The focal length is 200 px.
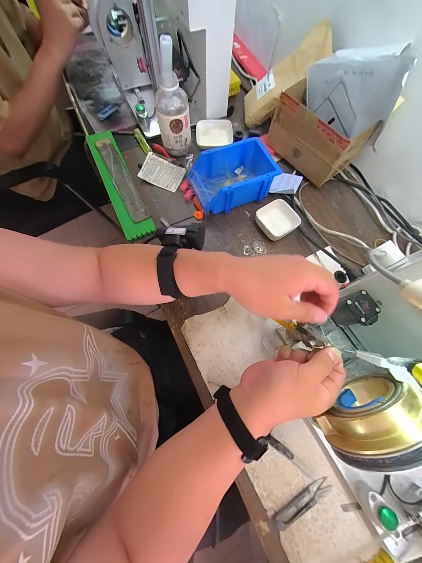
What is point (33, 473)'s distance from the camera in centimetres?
19.6

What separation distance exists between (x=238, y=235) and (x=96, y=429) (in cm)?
42.6

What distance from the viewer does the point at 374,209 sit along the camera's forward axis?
19.95 inches

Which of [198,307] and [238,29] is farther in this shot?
[238,29]

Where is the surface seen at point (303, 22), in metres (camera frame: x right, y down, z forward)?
(0.266, -0.744, 0.585)

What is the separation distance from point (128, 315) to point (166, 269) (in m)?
0.234

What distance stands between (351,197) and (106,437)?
0.711 m

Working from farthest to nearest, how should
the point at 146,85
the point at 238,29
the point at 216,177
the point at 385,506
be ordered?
the point at 238,29
the point at 146,85
the point at 216,177
the point at 385,506

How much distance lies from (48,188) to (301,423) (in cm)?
93.7

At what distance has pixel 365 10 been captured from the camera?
409 millimetres

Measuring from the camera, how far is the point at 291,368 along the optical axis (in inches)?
9.24

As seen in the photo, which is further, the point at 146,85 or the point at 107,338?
the point at 146,85

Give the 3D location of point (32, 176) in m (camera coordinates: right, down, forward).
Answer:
(-0.540, -0.316, 0.614)

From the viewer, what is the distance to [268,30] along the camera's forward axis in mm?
639

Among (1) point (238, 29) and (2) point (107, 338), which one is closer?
(2) point (107, 338)

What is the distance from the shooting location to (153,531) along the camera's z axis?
20.9cm

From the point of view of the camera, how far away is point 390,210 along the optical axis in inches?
19.61

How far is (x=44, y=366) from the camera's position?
221 mm

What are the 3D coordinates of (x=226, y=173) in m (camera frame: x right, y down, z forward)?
(0.039, -0.277, 0.523)

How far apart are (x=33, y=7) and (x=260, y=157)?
2.755ft

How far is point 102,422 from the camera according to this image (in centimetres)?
28.0

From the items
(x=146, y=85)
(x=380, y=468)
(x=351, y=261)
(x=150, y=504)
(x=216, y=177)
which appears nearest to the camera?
(x=380, y=468)

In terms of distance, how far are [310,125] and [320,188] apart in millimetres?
151
